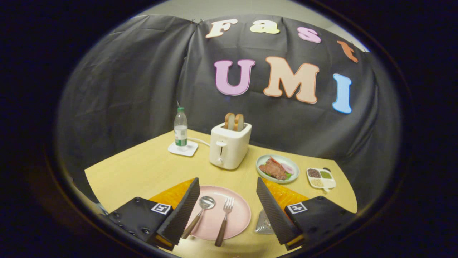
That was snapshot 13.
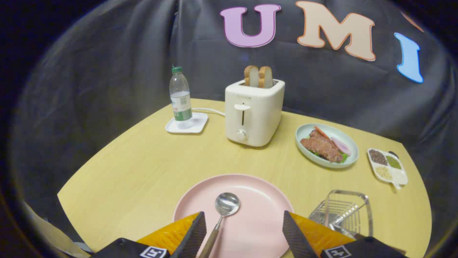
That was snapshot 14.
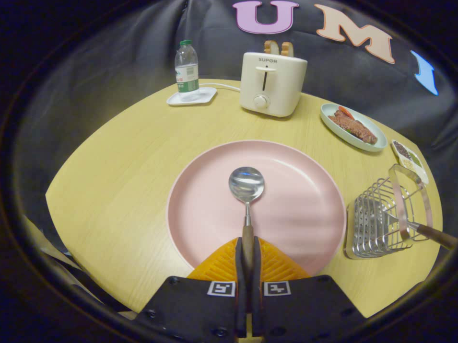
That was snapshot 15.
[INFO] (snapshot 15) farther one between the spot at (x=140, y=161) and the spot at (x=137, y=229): the spot at (x=140, y=161)
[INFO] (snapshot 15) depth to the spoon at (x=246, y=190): 190 millimeters
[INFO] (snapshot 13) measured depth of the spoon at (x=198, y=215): 221 millimeters
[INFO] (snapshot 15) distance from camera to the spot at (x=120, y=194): 208 millimeters
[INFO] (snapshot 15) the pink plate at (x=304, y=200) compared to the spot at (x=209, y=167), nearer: the pink plate at (x=304, y=200)
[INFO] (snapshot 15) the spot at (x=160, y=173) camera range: 232 millimeters
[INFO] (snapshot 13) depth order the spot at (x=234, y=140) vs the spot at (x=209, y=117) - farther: the spot at (x=209, y=117)
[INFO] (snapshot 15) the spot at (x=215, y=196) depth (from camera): 193 millimeters
